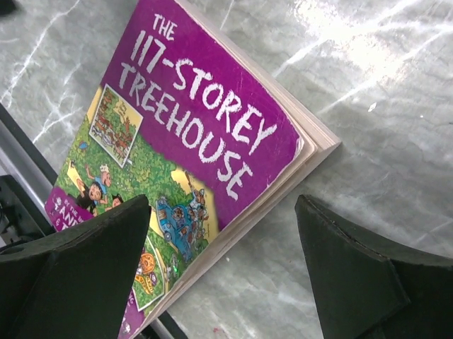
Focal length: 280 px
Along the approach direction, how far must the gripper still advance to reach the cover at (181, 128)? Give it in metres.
0.024 metres.
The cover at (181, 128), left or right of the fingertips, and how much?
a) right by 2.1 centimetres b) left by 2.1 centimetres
b
